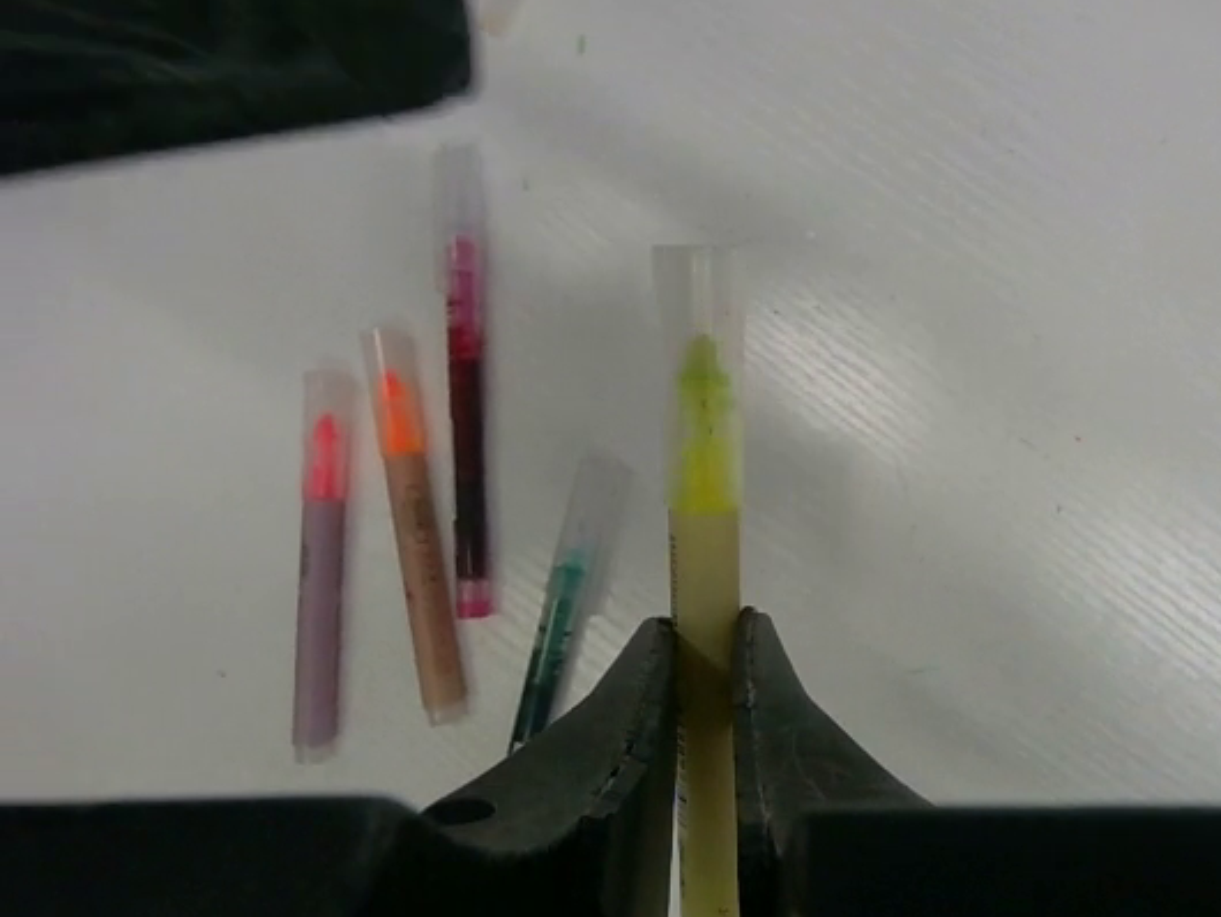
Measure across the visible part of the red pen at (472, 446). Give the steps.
Real size ~ 13.9 cm
Endpoints: (458, 146), (480, 615)
Size in pixels = sqrt((480 - 458)**2 + (615 - 146)**2) = 470 px
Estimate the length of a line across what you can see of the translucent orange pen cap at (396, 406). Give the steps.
Real size ~ 4.0 cm
Endpoints: (386, 327), (403, 455)
Size in pixels = sqrt((403 - 386)**2 + (455 - 327)**2) = 129 px
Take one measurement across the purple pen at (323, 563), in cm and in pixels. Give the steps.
Real size ~ 11.7 cm
Endpoints: (316, 757), (330, 372)
Size in pixels = sqrt((330 - 316)**2 + (757 - 372)**2) = 385 px
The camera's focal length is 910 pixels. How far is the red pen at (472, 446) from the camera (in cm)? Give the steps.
Distance = focal length * real size / size in pixels = 910 * 13.9 / 470 = 26.9 cm
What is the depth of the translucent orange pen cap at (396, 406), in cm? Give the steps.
Distance = focal length * real size / size in pixels = 910 * 4.0 / 129 = 28.2 cm
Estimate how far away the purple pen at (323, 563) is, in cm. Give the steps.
Distance = focal length * real size / size in pixels = 910 * 11.7 / 385 = 27.7 cm
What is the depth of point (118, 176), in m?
0.292
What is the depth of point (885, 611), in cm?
24.4
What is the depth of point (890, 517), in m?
0.243
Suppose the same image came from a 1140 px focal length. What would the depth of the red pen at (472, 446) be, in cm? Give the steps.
Distance = focal length * real size / size in pixels = 1140 * 13.9 / 470 = 33.7 cm
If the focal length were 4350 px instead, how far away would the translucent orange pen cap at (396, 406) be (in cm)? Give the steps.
Distance = focal length * real size / size in pixels = 4350 * 4.0 / 129 = 134.9 cm
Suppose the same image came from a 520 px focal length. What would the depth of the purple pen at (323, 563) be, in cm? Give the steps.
Distance = focal length * real size / size in pixels = 520 * 11.7 / 385 = 15.8 cm
